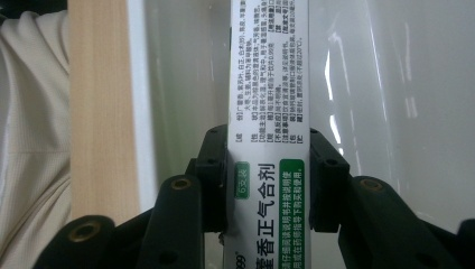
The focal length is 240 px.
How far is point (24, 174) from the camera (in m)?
0.251
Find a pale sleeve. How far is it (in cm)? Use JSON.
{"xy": [27, 139], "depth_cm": 25.5}
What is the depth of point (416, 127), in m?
0.210
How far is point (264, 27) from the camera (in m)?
0.090
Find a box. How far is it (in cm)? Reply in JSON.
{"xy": [263, 84], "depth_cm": 8.7}
